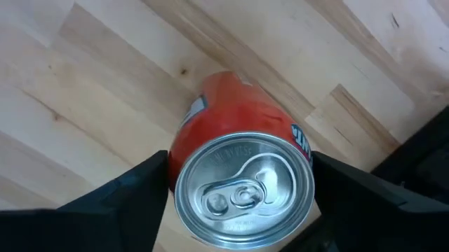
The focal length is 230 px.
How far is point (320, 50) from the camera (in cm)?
18.7
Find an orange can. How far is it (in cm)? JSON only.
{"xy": [242, 185], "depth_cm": 8.8}
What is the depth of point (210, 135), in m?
0.084
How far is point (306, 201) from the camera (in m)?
0.091
